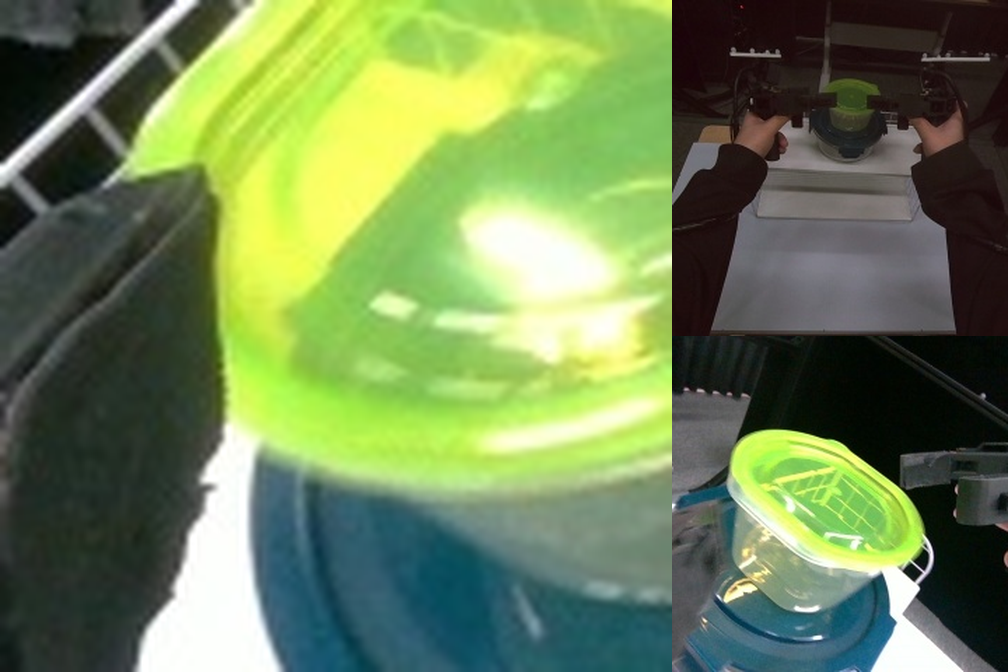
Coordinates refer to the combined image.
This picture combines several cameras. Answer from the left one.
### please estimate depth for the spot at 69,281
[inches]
3.3 in, roughly.

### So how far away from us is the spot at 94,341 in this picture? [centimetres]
The depth is 8.0 cm.

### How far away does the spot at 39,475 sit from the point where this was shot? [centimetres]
About 7.5 cm.

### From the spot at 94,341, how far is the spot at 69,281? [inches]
0.2 in or so.

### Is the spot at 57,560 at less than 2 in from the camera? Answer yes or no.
no

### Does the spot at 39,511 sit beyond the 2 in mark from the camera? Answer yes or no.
yes

